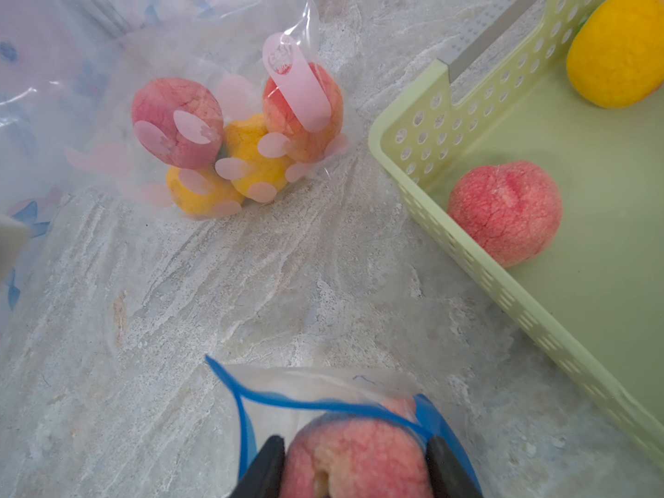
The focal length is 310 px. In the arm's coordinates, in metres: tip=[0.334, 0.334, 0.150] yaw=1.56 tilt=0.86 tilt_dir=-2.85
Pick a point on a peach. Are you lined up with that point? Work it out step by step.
Peach: at (356, 494)
Going straight down, the gripper lands at: (360, 454)
Offset right in the picture ≈ 0.004 m
Offset up in the picture ≈ -0.007 m
Picture right, in the arm's axes = (cos(yaw), sin(yaw)) = (cos(1.56), sin(1.56)) = (0.011, 1.000)
Picture up, in the arm's axes = (-sin(yaw), cos(yaw)) = (-1.000, 0.011)
Move = offset right * picture right + offset up * picture up = 0.004 * (0.011, 1.000) + (-0.007) * (-1.000, 0.011) = (0.007, 0.004) m
New position = tip + move = (0.334, 0.334) + (0.007, 0.004) = (0.341, 0.338) m
Length of the move = sqrt(0.007^2 + 0.004^2) = 0.008 m
Lined up (within 0.02 m)? 0.008 < 0.02, so yes
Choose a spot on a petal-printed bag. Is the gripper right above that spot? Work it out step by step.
Petal-printed bag: at (231, 143)
Going straight down, the gripper lands at: (360, 454)
Offset right in the picture ≈ -0.113 m
Offset up in the picture ≈ 0.176 m
Picture right, in the arm's axes = (cos(yaw), sin(yaw)) = (cos(1.56), sin(1.56)) = (0.011, 1.000)
Picture up, in the arm's axes = (-sin(yaw), cos(yaw)) = (-1.000, 0.011)
Move = offset right * picture right + offset up * picture up = -0.113 * (0.011, 1.000) + 0.176 * (-1.000, 0.011) = (-0.177, -0.111) m
New position = tip + move = (0.334, 0.334) + (-0.177, -0.111) = (0.157, 0.223) m
Length of the move = sqrt((-0.177)^2 + (-0.111)^2) = 0.209 m
Lined up (within 0.02 m)? 0.209 >= 0.02, so no
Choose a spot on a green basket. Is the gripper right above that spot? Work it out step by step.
Green basket: at (654, 312)
Going straight down, the gripper lands at: (360, 454)
Offset right in the picture ≈ 0.146 m
Offset up in the picture ≈ 0.063 m
Picture right, in the arm's axes = (cos(yaw), sin(yaw)) = (cos(1.56), sin(1.56)) = (0.011, 1.000)
Picture up, in the arm's axes = (-sin(yaw), cos(yaw)) = (-1.000, 0.011)
Move = offset right * picture right + offset up * picture up = 0.146 * (0.011, 1.000) + 0.063 * (-1.000, 0.011) = (-0.061, 0.147) m
New position = tip + move = (0.334, 0.334) + (-0.061, 0.147) = (0.273, 0.481) m
Length of the move = sqrt((-0.061)^2 + 0.147^2) = 0.159 m
Lined up (within 0.02 m)? 0.159 >= 0.02, so no
